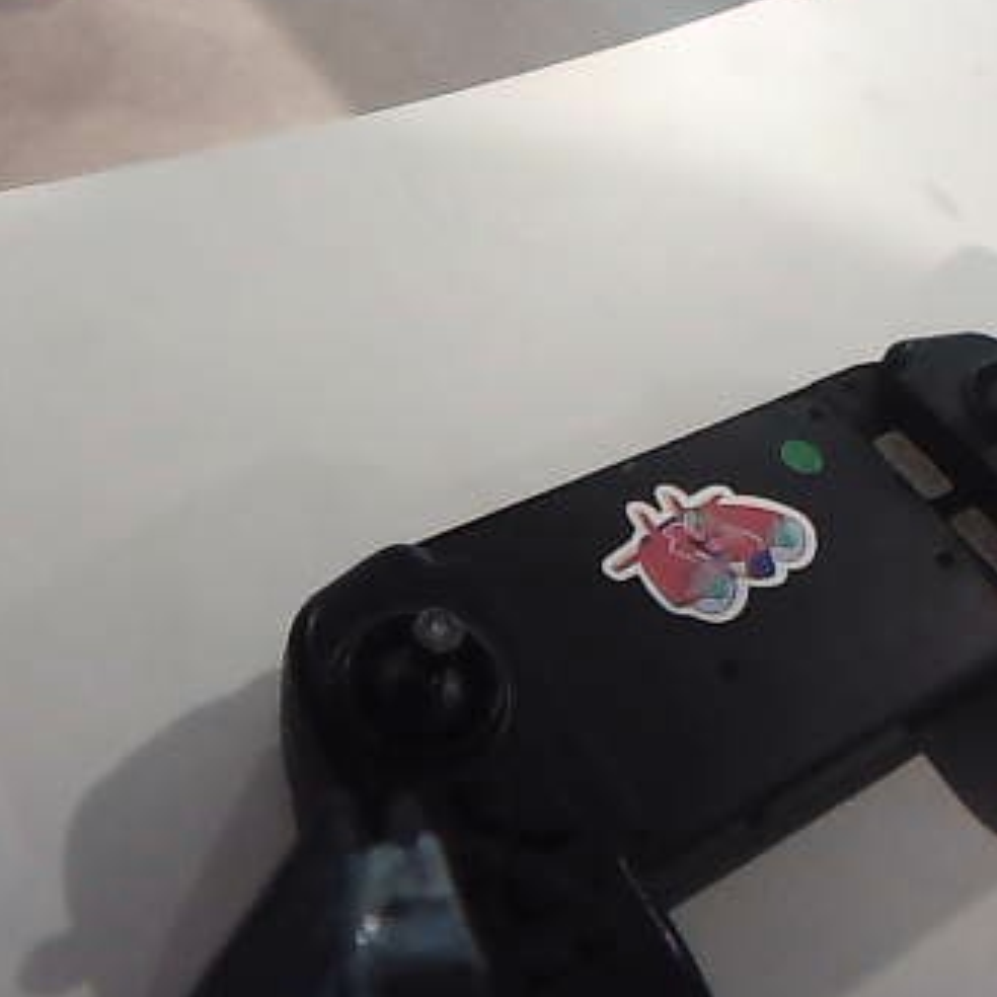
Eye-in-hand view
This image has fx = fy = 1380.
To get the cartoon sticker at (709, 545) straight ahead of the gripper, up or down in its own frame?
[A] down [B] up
[A] down
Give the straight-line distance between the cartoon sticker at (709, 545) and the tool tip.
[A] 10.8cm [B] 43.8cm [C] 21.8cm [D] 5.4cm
[C] 21.8cm
